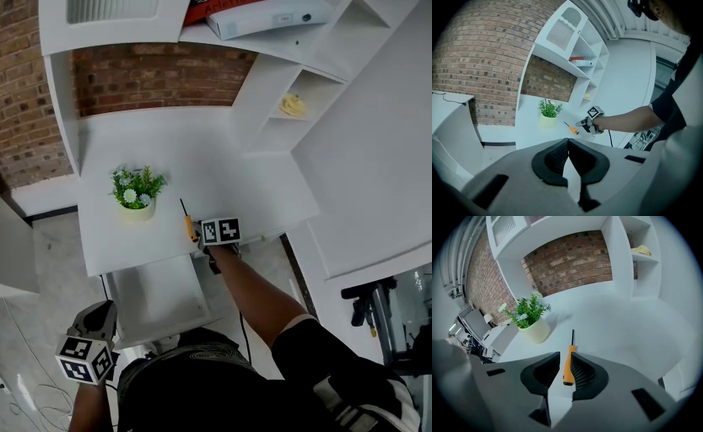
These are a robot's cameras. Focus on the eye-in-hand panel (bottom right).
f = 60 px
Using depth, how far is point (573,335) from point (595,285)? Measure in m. 0.463 meters
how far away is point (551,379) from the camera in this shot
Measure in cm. 7.1 centimeters
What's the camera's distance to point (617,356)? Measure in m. 0.117 meters
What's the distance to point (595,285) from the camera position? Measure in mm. 449 millimeters
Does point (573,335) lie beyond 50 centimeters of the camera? nope
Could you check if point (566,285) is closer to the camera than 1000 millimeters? yep
